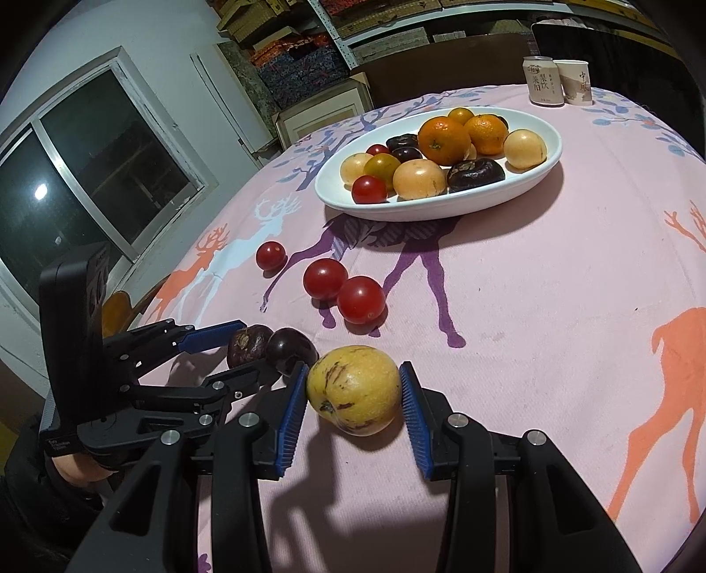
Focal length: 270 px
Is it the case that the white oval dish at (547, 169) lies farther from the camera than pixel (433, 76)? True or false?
False.
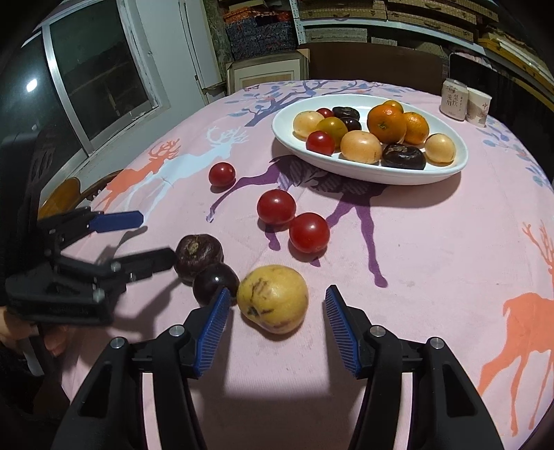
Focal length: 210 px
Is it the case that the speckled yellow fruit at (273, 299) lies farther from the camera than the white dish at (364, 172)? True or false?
False.
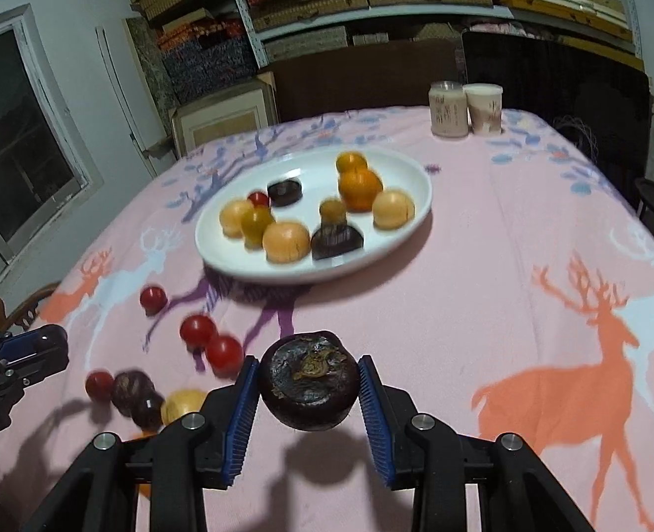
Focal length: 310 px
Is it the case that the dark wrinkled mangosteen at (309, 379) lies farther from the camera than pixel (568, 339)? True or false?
False.
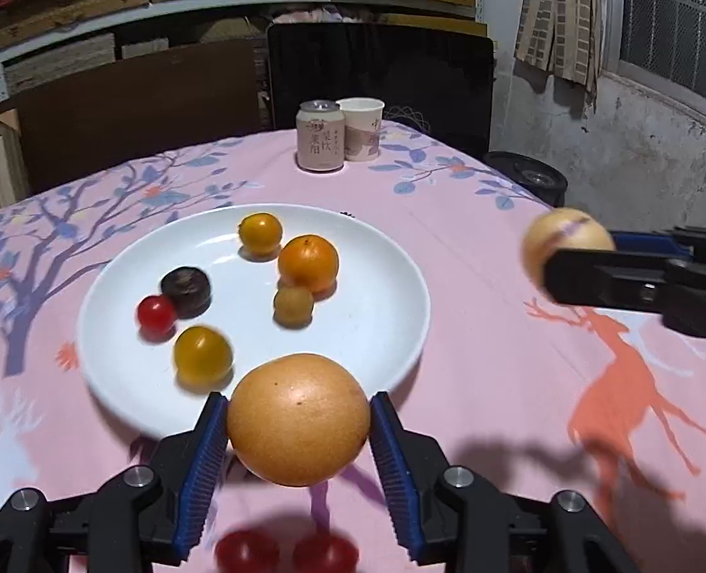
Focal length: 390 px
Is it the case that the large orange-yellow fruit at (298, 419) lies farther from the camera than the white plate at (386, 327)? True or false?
False.
